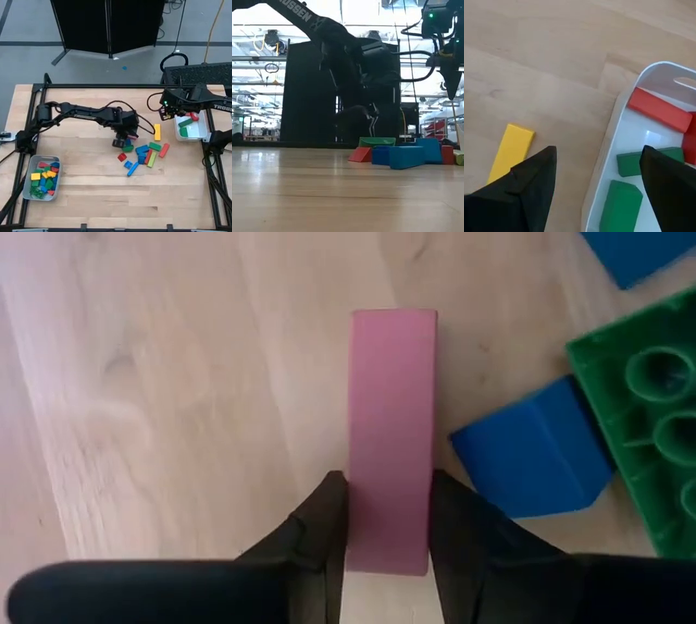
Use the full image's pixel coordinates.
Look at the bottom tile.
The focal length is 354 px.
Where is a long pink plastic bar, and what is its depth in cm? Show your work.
Position in the image: (392, 434)
Edge pixels: (388, 573), (393, 309)
Apparent size = sqrt((393 - 388)^2 + (573 - 309)^2) = 264 px
Real size ≈ 6.8 cm
Depth = focal length * real size / apparent size = 354 * 6.8 / 264 = 9.1 cm
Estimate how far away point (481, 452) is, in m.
0.092
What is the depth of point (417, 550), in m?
0.092
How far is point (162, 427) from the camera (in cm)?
11.2
